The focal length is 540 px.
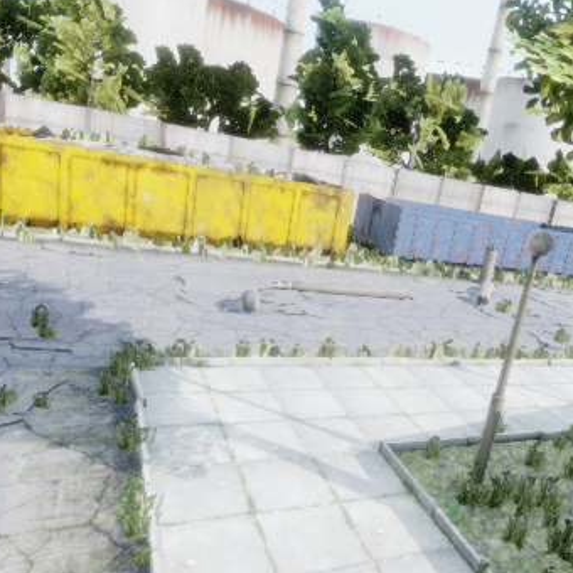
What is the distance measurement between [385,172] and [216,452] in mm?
23958

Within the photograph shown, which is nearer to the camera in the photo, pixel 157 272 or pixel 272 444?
pixel 272 444

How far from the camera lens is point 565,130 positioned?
16.8 feet

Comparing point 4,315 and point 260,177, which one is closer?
point 4,315

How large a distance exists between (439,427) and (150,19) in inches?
2028

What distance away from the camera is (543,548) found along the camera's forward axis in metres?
5.64

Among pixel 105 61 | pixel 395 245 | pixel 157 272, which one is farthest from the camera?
pixel 105 61

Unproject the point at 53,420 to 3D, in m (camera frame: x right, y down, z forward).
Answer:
(-2.88, 1.73, 7.46)

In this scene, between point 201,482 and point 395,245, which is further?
point 395,245

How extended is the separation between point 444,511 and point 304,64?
89.4ft

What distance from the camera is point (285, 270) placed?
17.8 meters

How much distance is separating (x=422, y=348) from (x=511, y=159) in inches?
1120

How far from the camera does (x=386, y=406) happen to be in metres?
8.83

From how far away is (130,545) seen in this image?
536cm

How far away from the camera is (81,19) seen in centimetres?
2521

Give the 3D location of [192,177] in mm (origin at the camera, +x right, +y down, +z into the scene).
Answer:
(-2895, -3558, 19060)

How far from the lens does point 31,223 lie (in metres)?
18.4

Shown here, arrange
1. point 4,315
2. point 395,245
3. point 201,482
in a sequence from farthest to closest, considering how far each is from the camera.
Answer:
point 395,245 → point 4,315 → point 201,482

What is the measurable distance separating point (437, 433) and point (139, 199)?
13.8 meters

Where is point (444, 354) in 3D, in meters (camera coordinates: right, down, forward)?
(3.43, 1.48, 11.15)

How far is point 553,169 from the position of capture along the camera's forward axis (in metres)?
37.6

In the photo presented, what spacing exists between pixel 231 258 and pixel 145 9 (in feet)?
134

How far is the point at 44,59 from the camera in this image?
2662cm
